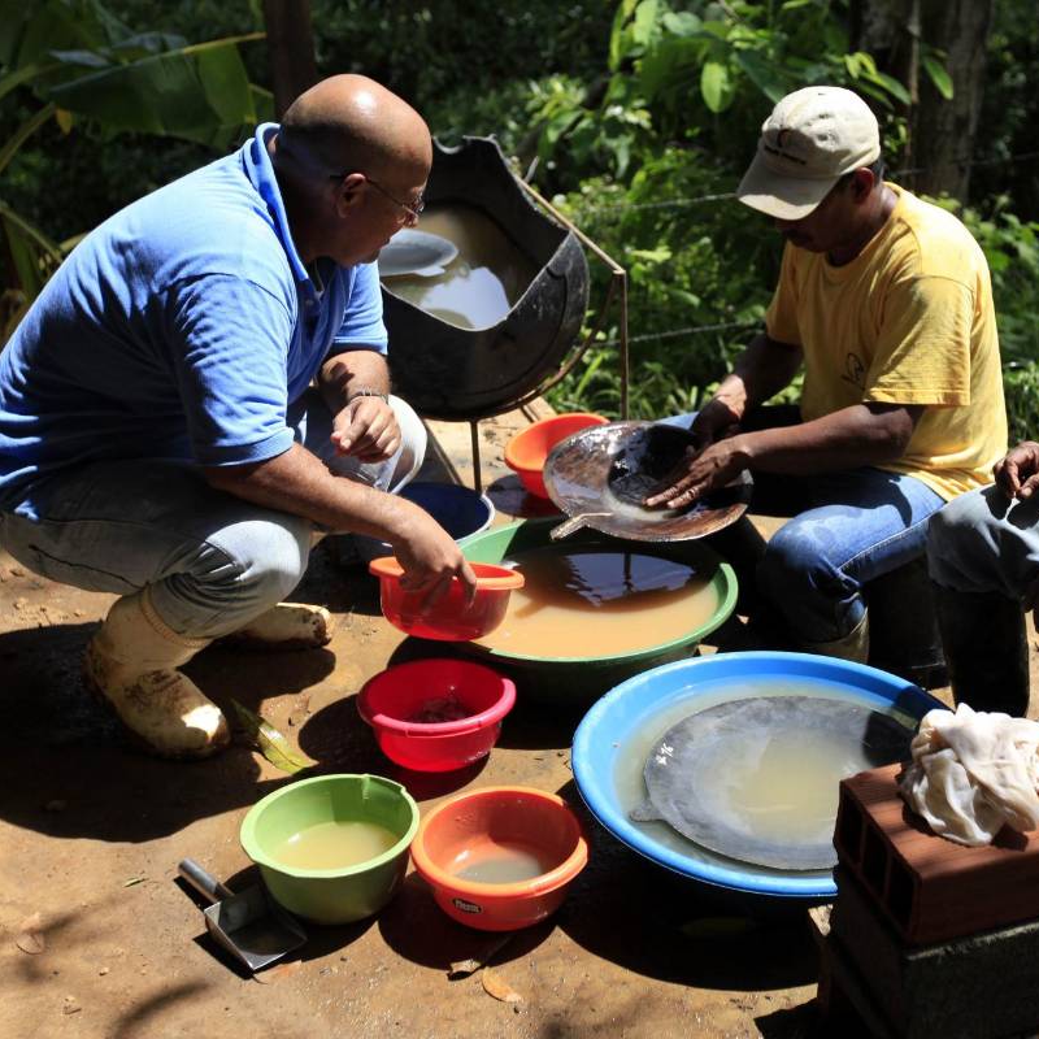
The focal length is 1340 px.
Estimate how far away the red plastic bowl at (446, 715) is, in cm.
324.0
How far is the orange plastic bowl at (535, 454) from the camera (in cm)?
448.0
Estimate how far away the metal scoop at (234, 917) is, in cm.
266.8
